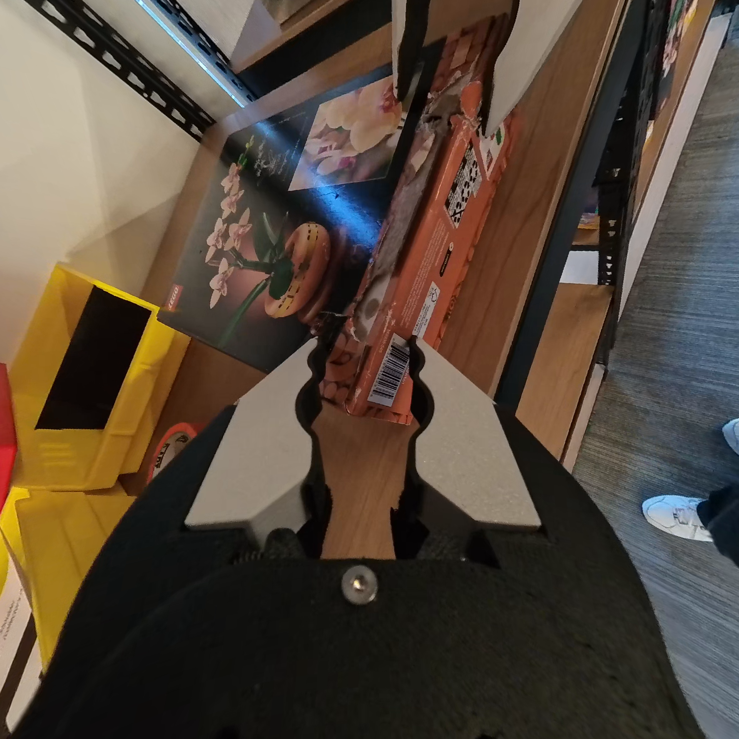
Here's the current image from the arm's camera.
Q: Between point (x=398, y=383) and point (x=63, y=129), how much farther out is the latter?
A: 27.9 cm
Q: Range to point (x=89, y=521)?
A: 27.1 cm
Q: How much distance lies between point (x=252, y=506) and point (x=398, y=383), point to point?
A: 10.0 cm
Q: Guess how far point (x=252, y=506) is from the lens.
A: 6.6 cm
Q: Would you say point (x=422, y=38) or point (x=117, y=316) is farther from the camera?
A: point (x=117, y=316)
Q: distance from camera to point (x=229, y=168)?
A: 26.9 cm
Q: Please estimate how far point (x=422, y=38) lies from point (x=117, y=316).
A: 46.4 cm
